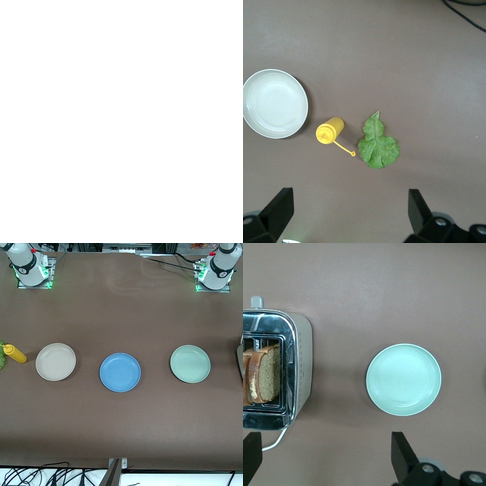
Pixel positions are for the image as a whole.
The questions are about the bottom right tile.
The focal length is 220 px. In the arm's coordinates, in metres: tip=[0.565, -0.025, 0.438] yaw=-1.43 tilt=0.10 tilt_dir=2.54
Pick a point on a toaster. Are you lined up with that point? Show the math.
Toaster: pixel (302, 366)
Where the gripper would land: (348, 348)
Offset right in the picture ≈ -0.096 m
Offset up in the picture ≈ -0.020 m
Picture right, in the arm's axes = (cos(yaw), sin(yaw)) = (cos(-1.43), sin(-1.43)) = (0.140, -0.990)
Picture up, in the arm's axes = (-sin(yaw), cos(yaw)) = (0.990, 0.140)
Move = offset right × picture right + offset up × picture up = -0.096 × (0.140, -0.990) + (-0.020) × (0.990, 0.140) = (-0.033, 0.092) m
Goal = tip + move = (0.565, -0.025) + (-0.033, 0.092) = (0.532, 0.067) m
Length of the move = √((-0.033)² + 0.092²) = 0.098 m
Lined up (within 0.02 m)? 0.098 ≥ 0.02, so no
